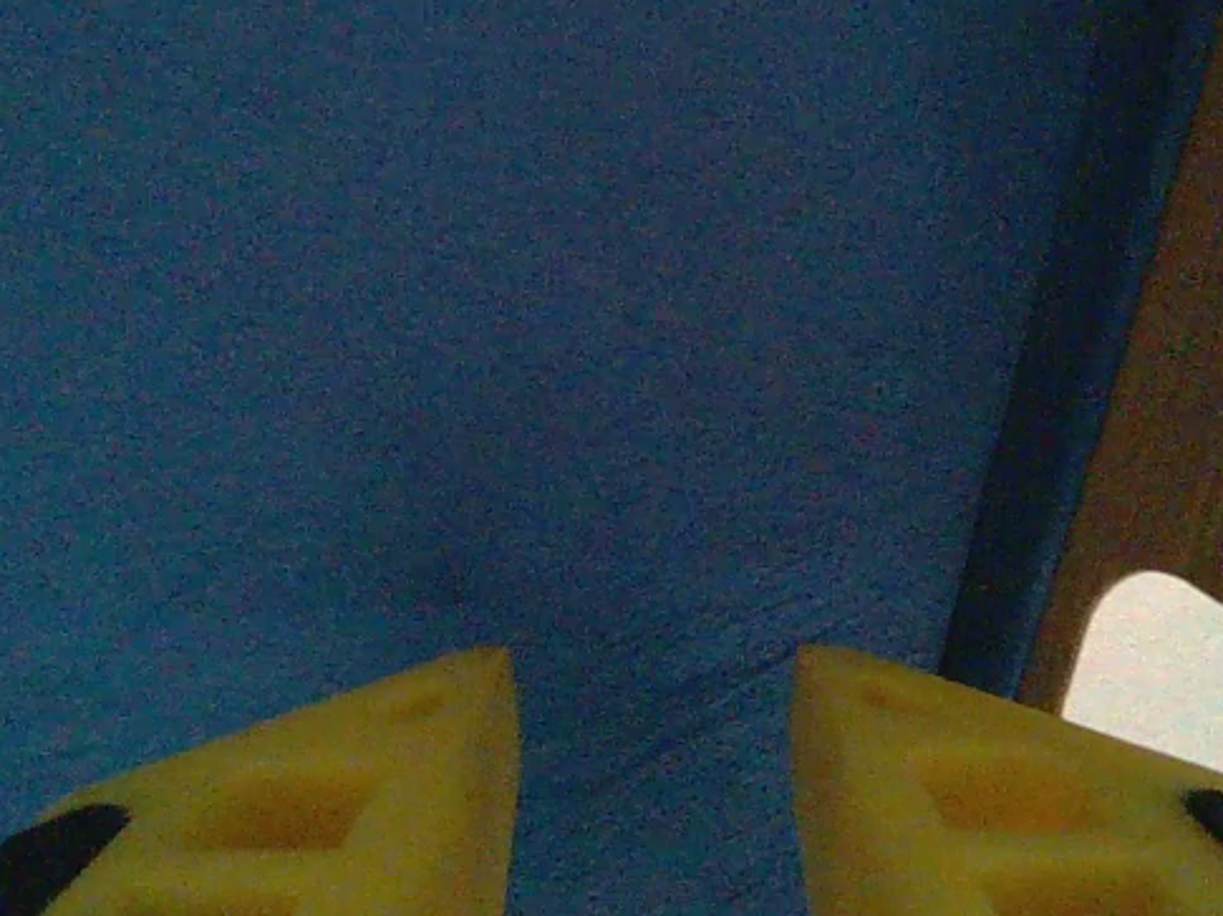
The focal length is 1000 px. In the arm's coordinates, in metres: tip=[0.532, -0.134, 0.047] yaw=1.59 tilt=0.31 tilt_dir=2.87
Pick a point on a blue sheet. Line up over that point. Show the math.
Blue sheet: at (447, 190)
Going straight down, the gripper lands at: (643, 645)
Error right in the image ≈ -0.017 m
Error up in the image ≈ 0.048 m
Image right, in the arm's axes = (cos(yaw), sin(yaw)) = (cos(1.59), sin(1.59)) = (-0.019, 1.000)
Image up, in the arm's axes = (-sin(yaw), cos(yaw)) = (-1.000, -0.019)
Move = error right × image right + error up × image up = -0.017 × (-0.019, 1.000) + 0.048 × (-1.000, -0.019) = (-0.048, -0.018) m
Target = tip + move = (0.532, -0.134) + (-0.048, -0.018) = (0.484, -0.152) m
Distance to move = √((-0.048)² + (-0.018)²) = 0.051 m
Already lined up (within 0.02 m)? 0.051 ≥ 0.02, so no
